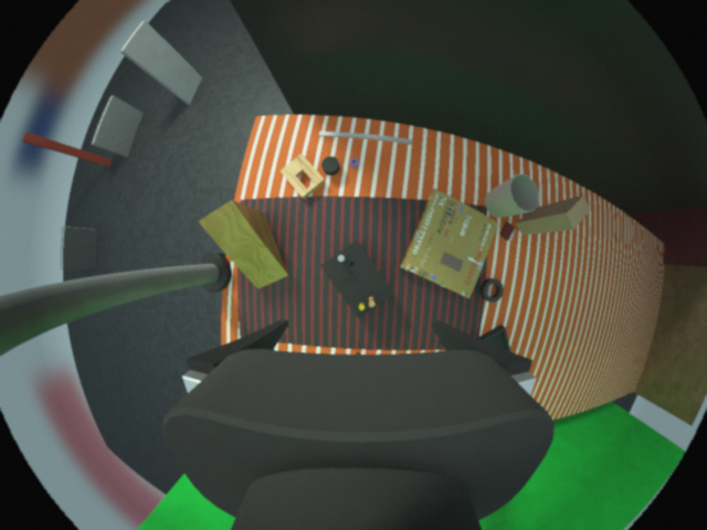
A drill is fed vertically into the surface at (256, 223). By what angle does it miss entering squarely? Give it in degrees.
90 degrees.
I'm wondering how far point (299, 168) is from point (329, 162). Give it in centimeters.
6.4 centimetres.
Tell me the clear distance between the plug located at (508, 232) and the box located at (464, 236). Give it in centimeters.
2.5 centimetres.
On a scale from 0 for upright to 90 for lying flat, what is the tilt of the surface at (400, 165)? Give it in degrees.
90 degrees.
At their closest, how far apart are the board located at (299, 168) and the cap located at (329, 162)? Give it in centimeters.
1.1 centimetres.
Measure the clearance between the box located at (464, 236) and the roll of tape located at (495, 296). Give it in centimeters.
2.6 centimetres.
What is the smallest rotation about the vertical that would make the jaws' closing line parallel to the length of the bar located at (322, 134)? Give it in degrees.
7 degrees.
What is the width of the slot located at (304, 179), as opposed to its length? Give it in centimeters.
2.1 centimetres.
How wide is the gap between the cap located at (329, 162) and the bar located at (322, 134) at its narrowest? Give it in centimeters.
5.8 centimetres.
